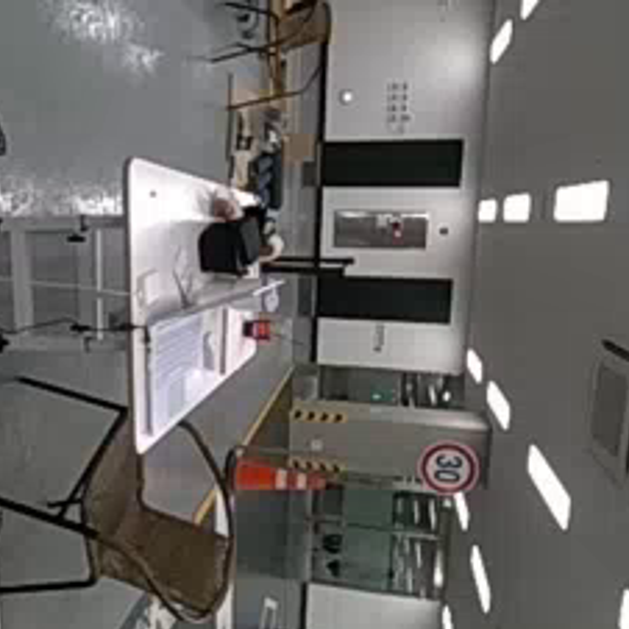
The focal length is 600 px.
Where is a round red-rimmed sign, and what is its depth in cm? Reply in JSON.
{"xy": [446, 468], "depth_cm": 479.6}
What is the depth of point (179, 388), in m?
1.446
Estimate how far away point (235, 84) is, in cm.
467.2
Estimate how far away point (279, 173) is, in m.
6.007
